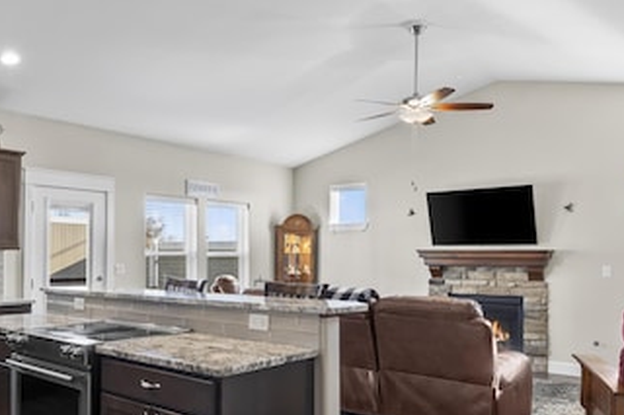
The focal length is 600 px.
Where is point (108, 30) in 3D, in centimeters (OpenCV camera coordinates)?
(-162, -140, 465)

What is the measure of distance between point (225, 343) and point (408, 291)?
581 centimetres

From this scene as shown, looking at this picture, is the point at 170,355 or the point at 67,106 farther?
the point at 67,106

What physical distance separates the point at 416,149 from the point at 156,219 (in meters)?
3.59

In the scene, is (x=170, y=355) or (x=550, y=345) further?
(x=550, y=345)

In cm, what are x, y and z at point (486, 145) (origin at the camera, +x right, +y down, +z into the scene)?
(207, -73, 790)

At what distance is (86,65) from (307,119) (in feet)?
10.6

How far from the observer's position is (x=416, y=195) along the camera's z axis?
8.38m

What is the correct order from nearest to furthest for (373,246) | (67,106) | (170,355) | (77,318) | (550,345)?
(170,355) → (77,318) → (67,106) → (550,345) → (373,246)

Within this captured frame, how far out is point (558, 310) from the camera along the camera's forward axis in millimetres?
7284

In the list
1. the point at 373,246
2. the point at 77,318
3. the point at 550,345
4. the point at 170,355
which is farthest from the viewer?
the point at 373,246

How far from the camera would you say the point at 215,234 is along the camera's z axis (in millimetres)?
8253

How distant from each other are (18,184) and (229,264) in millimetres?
3707

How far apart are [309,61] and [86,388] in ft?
14.1

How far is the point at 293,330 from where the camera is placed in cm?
274

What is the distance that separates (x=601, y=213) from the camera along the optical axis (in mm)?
7161

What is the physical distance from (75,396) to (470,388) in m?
2.72

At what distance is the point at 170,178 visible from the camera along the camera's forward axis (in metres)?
7.43

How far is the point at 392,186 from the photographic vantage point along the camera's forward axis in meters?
8.58

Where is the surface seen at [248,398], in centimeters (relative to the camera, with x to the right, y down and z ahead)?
(-25, 75, 227)

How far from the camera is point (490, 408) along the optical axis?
4.17 meters

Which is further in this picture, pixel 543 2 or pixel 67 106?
pixel 67 106

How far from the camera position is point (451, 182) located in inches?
320
